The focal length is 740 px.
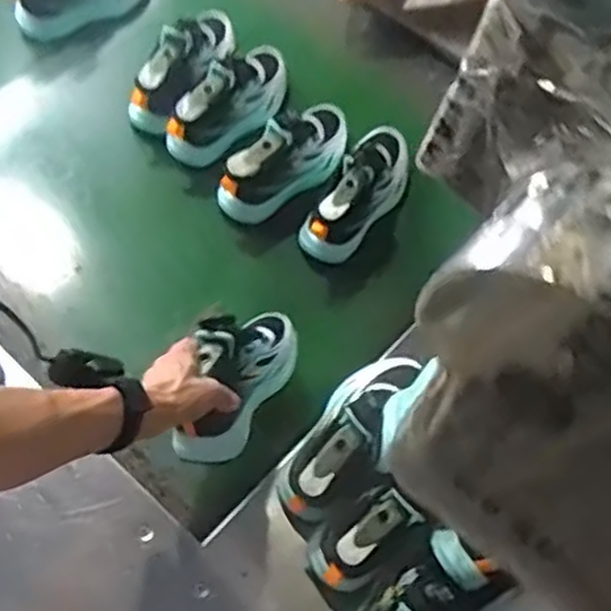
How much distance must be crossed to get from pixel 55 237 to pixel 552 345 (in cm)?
89.9

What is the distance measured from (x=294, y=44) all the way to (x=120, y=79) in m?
0.323

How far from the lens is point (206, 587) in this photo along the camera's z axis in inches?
30.07

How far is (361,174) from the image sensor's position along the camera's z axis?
0.944 metres

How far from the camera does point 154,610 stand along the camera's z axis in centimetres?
74.6

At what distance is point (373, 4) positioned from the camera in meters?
1.140

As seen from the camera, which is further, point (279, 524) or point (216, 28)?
point (216, 28)

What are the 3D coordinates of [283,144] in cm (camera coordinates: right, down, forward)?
(-3.3, -20.2, 97.1)

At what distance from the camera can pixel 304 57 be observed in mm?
1244

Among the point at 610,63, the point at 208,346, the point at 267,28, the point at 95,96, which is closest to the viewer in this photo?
the point at 610,63

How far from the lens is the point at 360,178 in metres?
0.943

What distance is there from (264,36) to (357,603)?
88.1 centimetres

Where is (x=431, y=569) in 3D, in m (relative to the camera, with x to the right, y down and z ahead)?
(0.121, 0.262, 0.740)

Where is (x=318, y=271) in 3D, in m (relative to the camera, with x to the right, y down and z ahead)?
(0.012, -0.042, 1.005)

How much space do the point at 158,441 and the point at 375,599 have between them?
29.4 centimetres

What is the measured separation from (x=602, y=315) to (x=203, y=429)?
0.518 meters

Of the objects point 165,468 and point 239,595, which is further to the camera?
point 165,468

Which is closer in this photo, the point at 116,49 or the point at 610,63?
the point at 610,63

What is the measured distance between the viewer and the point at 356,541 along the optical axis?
0.714 m

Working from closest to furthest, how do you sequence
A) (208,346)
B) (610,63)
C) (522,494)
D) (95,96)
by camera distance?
(610,63) → (522,494) → (208,346) → (95,96)

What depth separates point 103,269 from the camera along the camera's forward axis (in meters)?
1.025

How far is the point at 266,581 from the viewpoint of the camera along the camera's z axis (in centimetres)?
77.5

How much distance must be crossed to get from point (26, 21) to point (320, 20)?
0.452m
